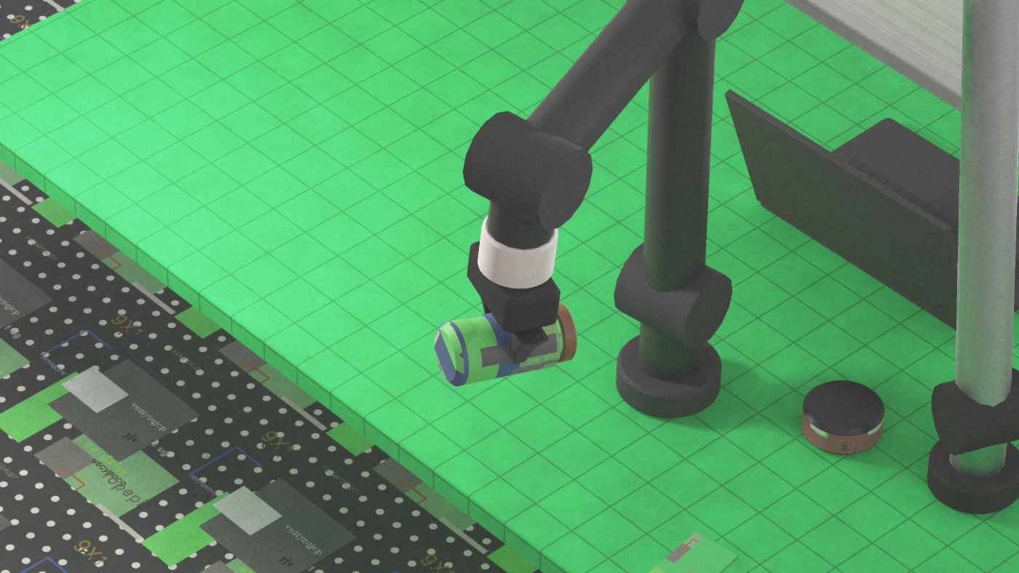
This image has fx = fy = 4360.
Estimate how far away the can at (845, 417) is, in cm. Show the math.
True span ≈ 8.5 cm
Edge pixels: (801, 417), (883, 417)
Span in pixels = 883 − 801 = 82 px
Depth = focal length × true span / span in pixels = 4360 × 8.5 / 82 = 452.0 cm
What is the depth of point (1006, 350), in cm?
434.9
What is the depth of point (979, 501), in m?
4.424
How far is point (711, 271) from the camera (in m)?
4.470
